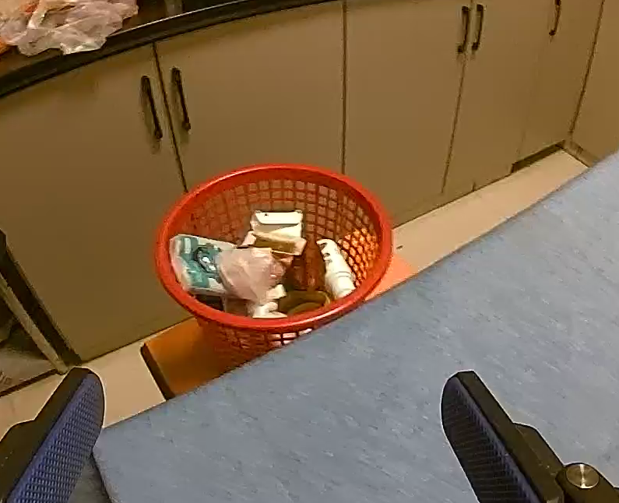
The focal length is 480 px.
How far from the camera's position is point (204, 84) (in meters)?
0.82

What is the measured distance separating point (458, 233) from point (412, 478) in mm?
1257

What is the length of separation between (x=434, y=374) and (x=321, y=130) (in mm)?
807

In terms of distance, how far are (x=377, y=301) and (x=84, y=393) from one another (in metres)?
0.28

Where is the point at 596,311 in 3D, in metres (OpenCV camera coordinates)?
(0.245, 0.051, 0.352)

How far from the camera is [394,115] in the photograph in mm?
1132

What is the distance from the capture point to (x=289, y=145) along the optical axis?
1.02 m

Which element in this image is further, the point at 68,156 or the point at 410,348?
the point at 68,156

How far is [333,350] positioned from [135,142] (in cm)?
65.0

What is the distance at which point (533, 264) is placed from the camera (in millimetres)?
387

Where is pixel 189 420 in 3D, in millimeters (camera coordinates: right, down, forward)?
(-77, 112, 293)

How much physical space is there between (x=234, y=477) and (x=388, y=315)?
16.2 cm

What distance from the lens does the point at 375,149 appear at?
117.6cm

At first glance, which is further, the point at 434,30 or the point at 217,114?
the point at 434,30

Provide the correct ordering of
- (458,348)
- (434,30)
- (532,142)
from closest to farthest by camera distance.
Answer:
(458,348) → (434,30) → (532,142)

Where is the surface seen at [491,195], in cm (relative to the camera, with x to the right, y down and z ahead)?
(63.5, -19.2, 157.0)

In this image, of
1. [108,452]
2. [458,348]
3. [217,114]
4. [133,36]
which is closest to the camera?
[108,452]

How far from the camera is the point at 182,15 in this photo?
0.70 meters

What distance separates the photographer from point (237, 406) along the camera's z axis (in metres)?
0.30

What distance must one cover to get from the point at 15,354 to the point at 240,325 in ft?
3.40

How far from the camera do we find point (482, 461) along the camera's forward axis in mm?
93

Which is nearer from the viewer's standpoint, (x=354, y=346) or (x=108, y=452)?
(x=108, y=452)

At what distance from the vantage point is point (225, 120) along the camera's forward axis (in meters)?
0.90
